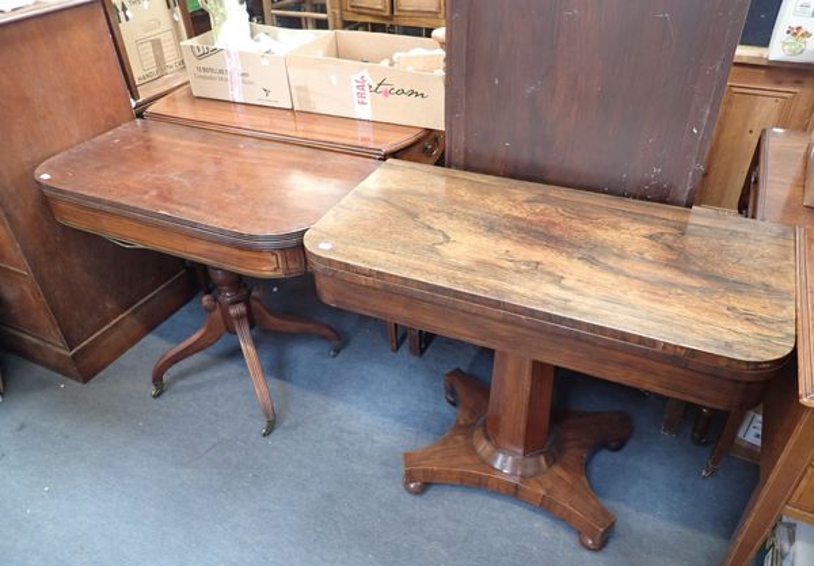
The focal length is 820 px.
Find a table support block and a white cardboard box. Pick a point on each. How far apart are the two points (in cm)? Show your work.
Table support block: pixel (551, 463), depth ≈ 179.6 cm
White cardboard box: pixel (365, 79), depth ≈ 190.7 cm
Difference in the image plane ≈ 96.1 cm
Depth difference = 190.7 - 179.6 = 11.1 cm
Total distance = sqrt(difference in the image plane^2 + depth difference^2) = sqrt(96.1^2 + 11.1^2) = 96.7 cm
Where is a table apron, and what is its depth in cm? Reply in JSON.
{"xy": [547, 341], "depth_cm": 139.3}
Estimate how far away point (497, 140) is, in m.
1.653
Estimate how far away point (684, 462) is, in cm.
188.2
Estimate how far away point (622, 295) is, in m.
1.360
